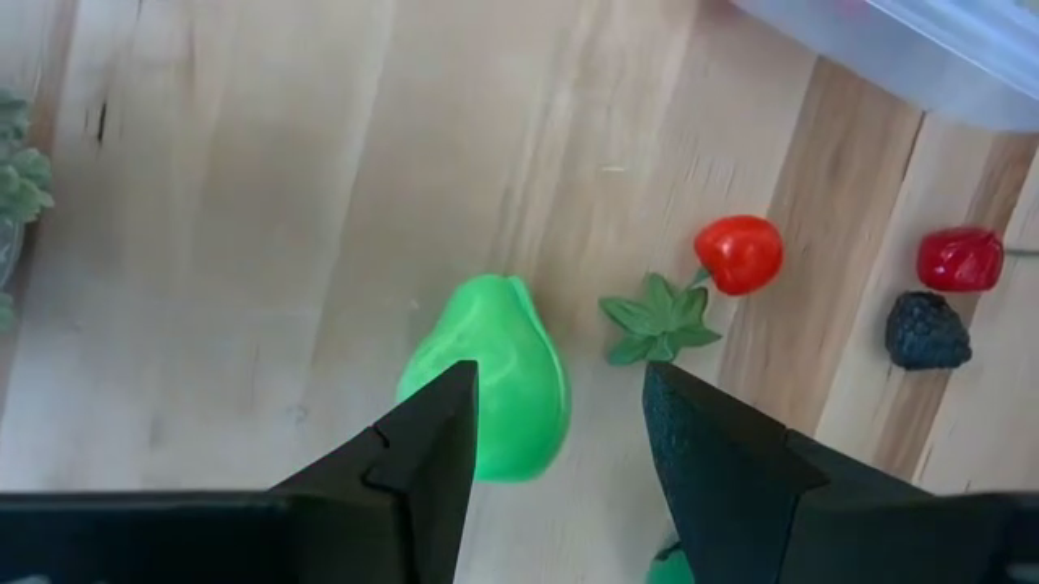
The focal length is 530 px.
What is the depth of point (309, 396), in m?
0.176
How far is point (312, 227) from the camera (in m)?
0.169
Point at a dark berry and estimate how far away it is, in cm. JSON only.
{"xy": [926, 330], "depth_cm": 17.3}
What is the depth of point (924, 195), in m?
0.183
